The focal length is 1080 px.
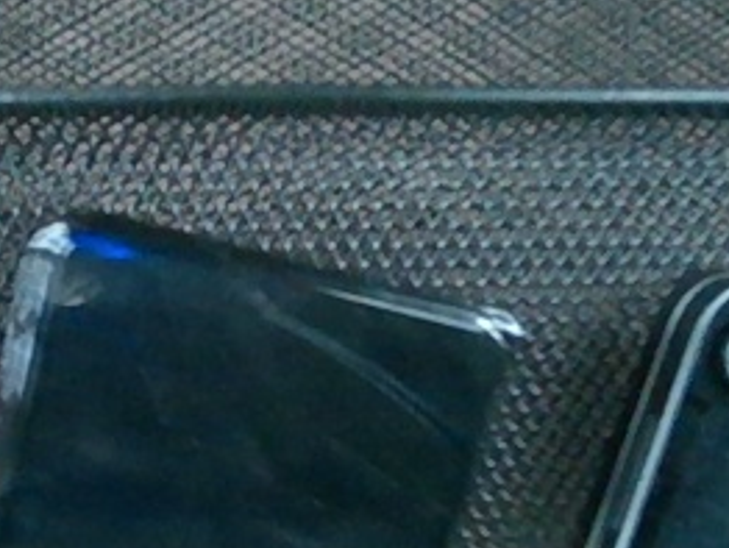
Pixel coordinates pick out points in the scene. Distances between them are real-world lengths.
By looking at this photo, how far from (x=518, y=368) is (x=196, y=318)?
0.064 metres

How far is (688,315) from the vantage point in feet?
0.553

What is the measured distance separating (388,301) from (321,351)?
12 millimetres

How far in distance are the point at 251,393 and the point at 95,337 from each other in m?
0.024

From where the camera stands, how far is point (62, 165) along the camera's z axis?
154mm

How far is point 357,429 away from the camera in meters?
0.158

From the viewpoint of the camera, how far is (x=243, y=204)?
7.19 inches

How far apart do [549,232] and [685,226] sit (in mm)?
23

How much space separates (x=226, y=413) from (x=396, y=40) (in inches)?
6.41

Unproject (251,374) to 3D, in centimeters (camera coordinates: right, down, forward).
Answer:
(-1.6, 1.4, 15.4)

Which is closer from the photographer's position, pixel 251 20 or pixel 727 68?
pixel 251 20

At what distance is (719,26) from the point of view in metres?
0.309

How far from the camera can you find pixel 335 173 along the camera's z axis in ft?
0.594

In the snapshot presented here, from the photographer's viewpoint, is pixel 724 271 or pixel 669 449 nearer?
pixel 669 449

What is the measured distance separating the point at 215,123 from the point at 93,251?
2.5cm

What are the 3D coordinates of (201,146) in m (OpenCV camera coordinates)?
(-0.024, -0.018, 0.156)

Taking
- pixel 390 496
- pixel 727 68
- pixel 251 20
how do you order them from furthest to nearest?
pixel 727 68 > pixel 251 20 > pixel 390 496

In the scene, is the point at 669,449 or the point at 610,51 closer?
the point at 669,449

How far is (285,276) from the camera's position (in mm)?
155

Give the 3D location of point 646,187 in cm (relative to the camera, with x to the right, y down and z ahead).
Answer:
(4.5, -1.3, 18.6)

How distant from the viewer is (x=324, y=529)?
0.517 ft

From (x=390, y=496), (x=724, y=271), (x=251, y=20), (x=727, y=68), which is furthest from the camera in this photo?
(x=727, y=68)

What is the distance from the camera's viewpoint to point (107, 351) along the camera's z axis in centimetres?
15.0
